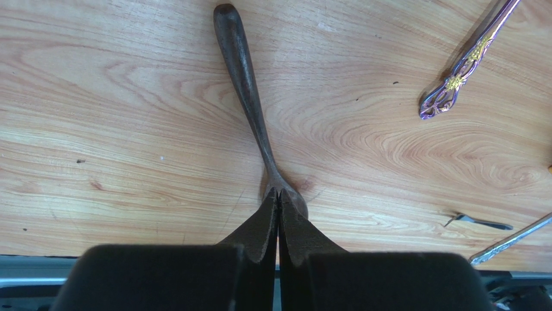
Can you tell how far point (62,192) is from the camera? Tell me briefly. -> The depth at point (62,192) is 16.9 cm.
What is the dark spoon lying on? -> A light wooden surface
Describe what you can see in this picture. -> Your black gripper is above a light wood-grain surface holding a long dark spoon, with a purple and gold decorated item and other slender objects toward the right.
In this picture, how far from the camera is point (211,193)? Tell me briefly. -> The depth at point (211,193) is 19.1 cm.
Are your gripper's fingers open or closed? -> Closed
Give me the range from the camera to the dark brown wooden spoon @ (243,71). Use a full sentence. -> From the viewpoint of this photo, the dark brown wooden spoon @ (243,71) is 12.9 cm away.
